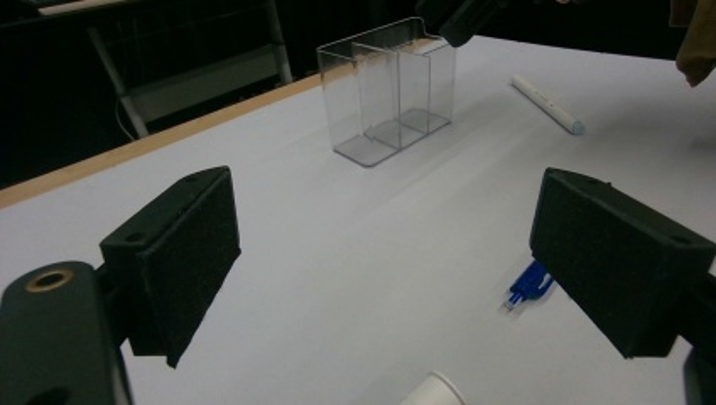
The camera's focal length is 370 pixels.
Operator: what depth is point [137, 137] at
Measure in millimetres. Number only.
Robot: 1586
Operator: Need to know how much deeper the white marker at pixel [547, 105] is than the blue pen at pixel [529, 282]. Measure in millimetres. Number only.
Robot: 173
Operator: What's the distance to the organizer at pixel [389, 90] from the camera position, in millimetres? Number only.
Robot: 317
